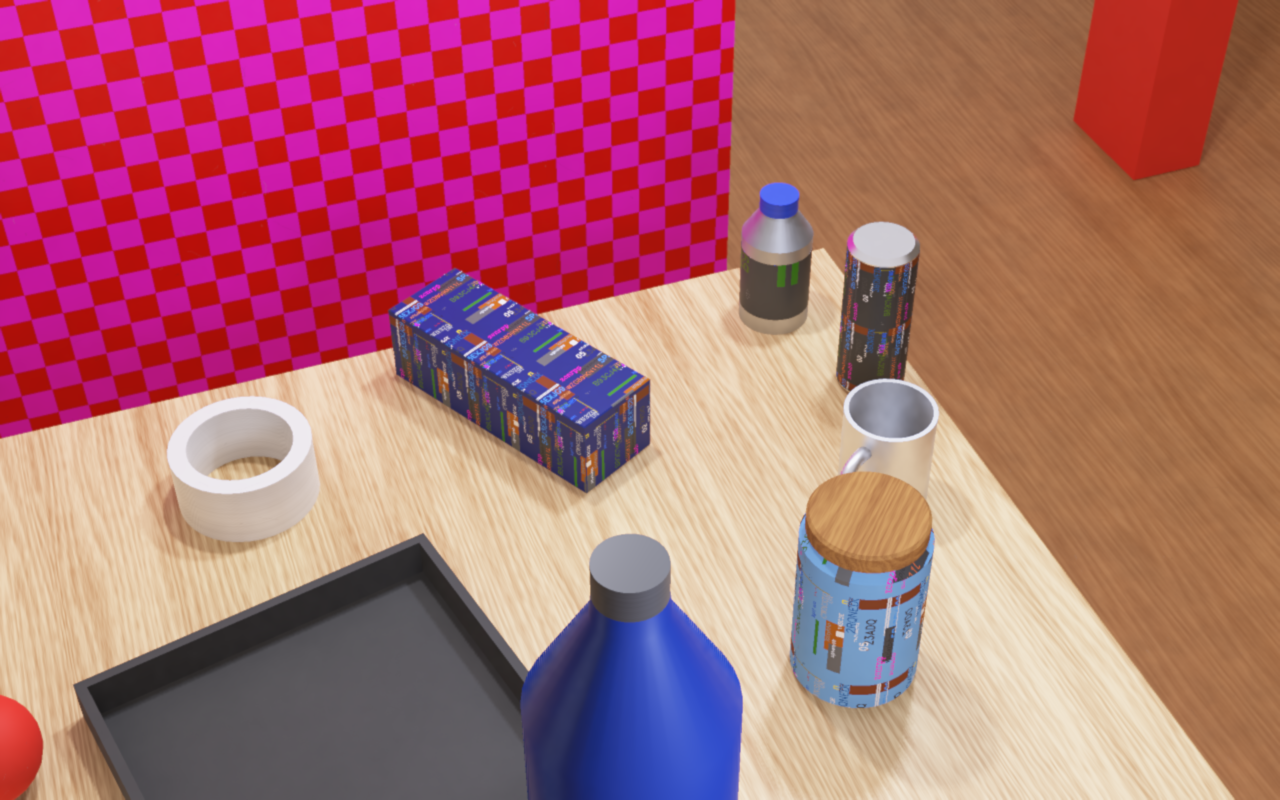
<question>How about the roll of tape at x=236, y=440, does it exceed 20 cm across?
[A] Yes [B] No</question>
<answer>B</answer>
<question>Looking at the picture, what's the actual width of the bottle at x=775, y=263?
[A] 9 cm [B] 2 cm [C] 3 cm [D] 5 cm</question>
<answer>D</answer>
<question>Report the longest visible dimension of the bottle at x=775, y=263.
[A] 21 cm [B] 12 cm [C] 7 cm</question>
<answer>B</answer>
<question>Of the bottle at x=775, y=263 and the tray at x=324, y=696, which is a longer way from the camera?
[A] the tray [B] the bottle</question>
<answer>B</answer>
